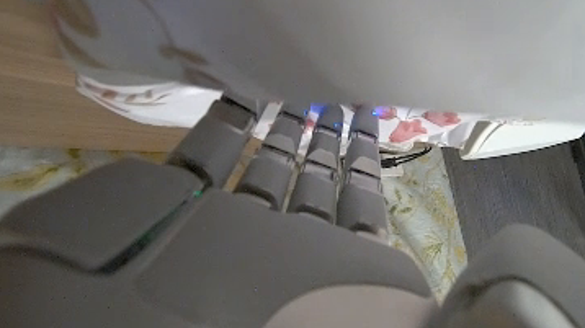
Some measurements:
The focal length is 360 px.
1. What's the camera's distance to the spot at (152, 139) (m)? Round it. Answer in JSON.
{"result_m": 0.38}
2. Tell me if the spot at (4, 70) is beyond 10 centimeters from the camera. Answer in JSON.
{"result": true}
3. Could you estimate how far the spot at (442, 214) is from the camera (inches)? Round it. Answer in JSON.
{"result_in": 37}
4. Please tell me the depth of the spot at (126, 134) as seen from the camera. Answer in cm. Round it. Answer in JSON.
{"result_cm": 35}
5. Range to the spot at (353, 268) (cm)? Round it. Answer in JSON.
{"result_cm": 7}
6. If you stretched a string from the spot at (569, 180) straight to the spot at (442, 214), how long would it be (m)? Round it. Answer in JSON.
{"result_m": 1.07}
